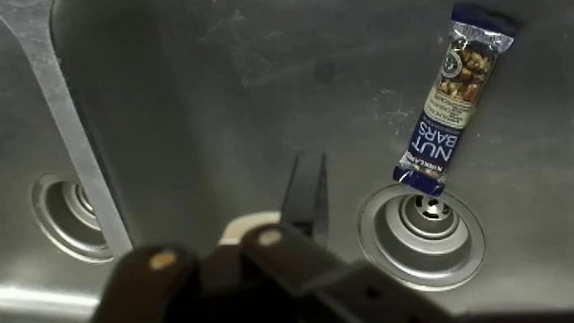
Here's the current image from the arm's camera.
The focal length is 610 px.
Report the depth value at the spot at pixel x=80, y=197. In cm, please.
Around 71.3 centimeters
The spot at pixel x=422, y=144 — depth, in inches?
Around 18.2 inches
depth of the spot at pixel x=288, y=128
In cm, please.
Around 51.8 centimeters
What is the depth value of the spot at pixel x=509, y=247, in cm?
Around 49.6 centimeters
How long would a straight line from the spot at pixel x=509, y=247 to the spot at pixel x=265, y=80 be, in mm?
Around 247 millimeters
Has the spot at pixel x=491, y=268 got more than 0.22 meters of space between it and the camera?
Yep
